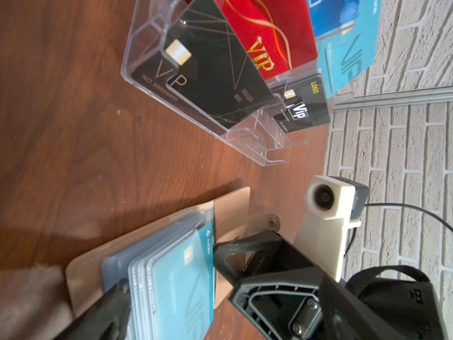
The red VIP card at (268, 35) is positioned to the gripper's right.
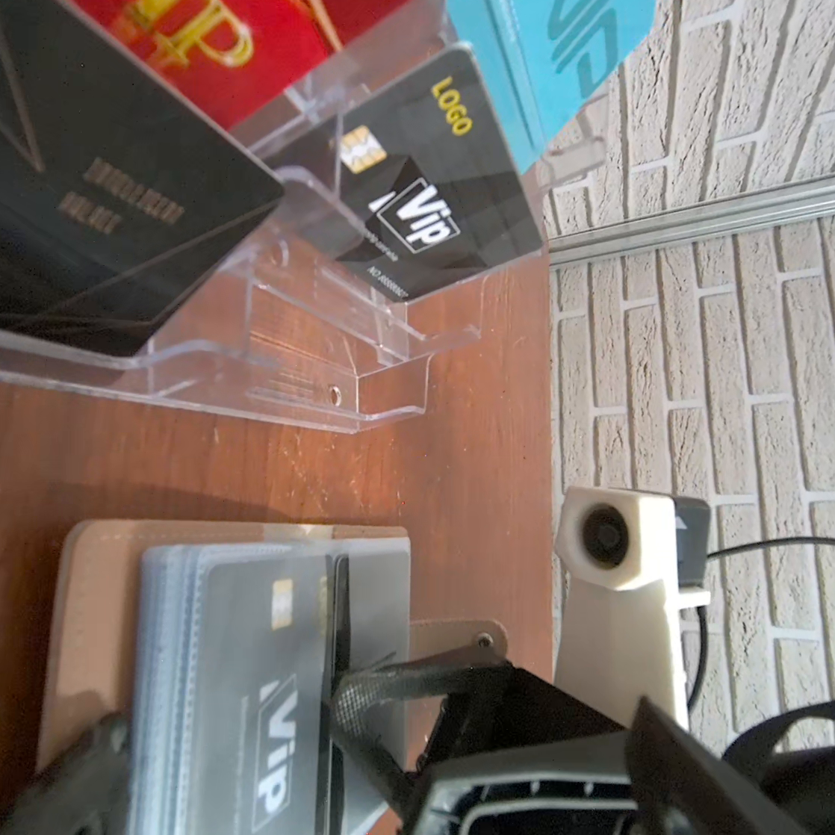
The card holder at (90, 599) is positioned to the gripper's left.
